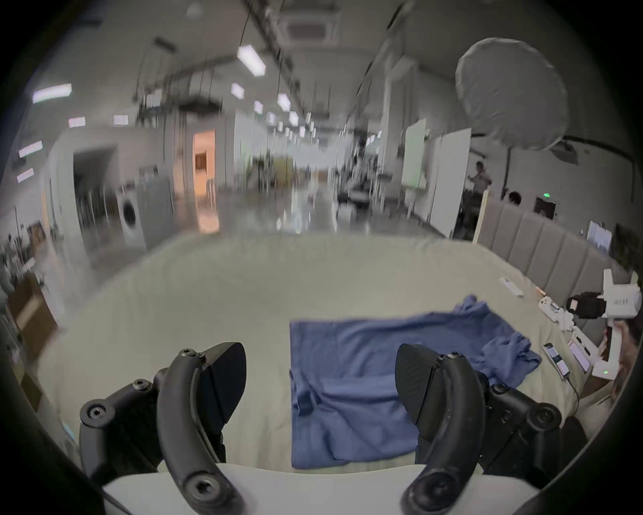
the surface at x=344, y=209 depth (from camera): 3.23m
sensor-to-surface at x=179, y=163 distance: 5.51m
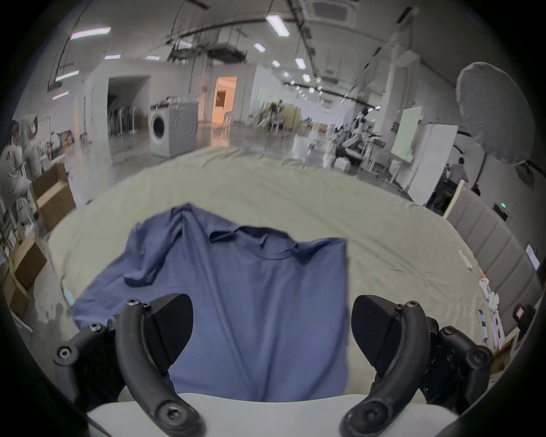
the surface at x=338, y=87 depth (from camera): 5.25m
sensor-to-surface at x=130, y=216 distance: 0.33m
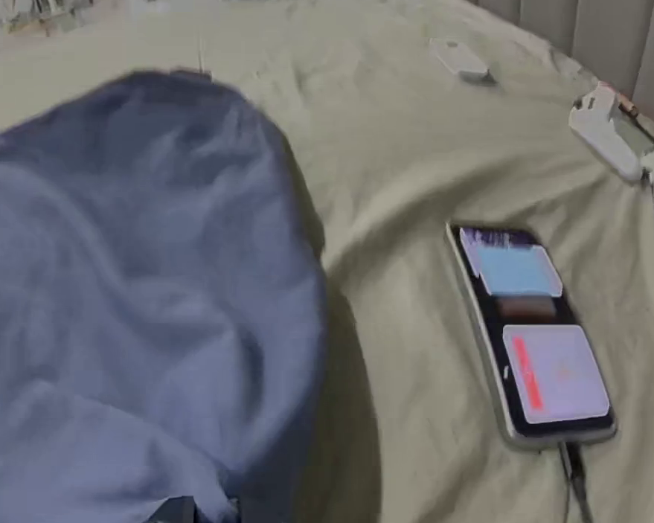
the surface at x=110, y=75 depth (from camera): 0.52m
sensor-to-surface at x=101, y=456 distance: 0.14m
